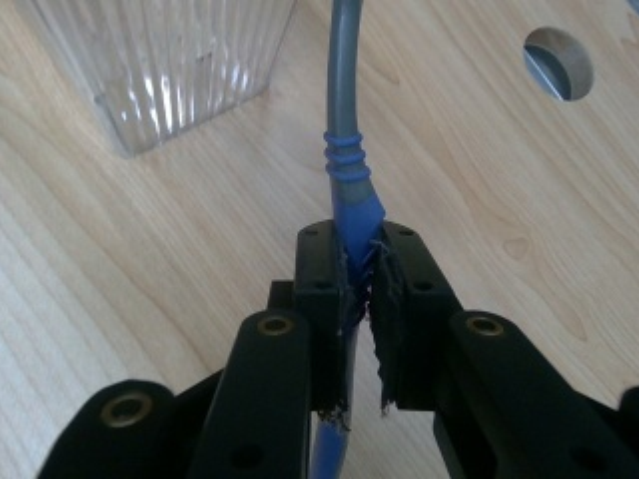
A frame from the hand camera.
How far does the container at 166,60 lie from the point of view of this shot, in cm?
13.5
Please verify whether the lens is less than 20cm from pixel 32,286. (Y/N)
Y
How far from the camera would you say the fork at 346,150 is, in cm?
9.3
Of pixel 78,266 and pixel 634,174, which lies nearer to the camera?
pixel 78,266
